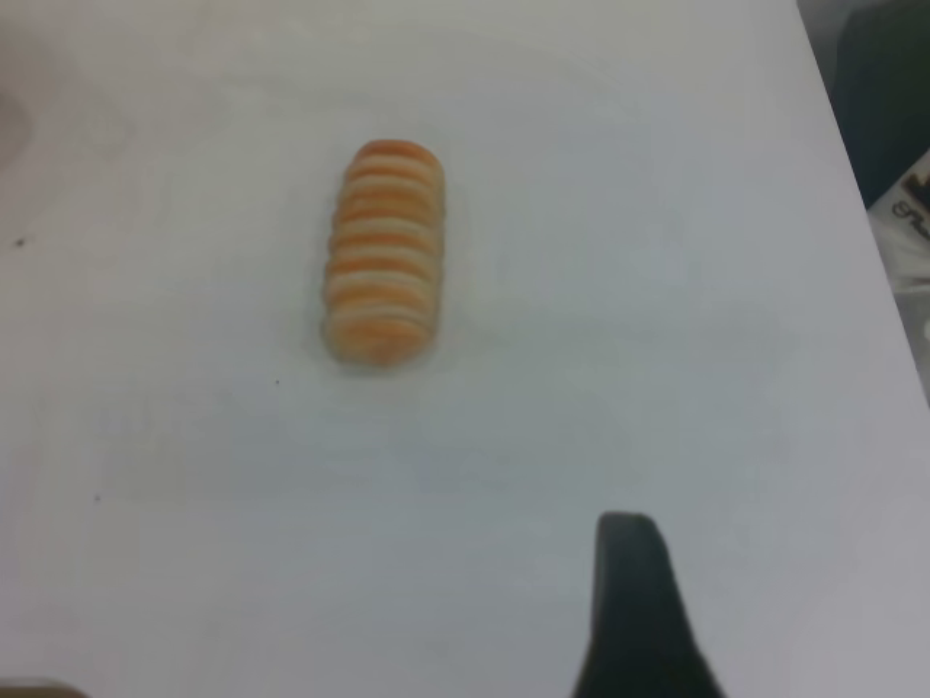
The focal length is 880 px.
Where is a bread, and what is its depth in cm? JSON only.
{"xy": [382, 284], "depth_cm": 45.8}
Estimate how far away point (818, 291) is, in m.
0.53
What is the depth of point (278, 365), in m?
0.48
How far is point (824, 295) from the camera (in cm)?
52.6
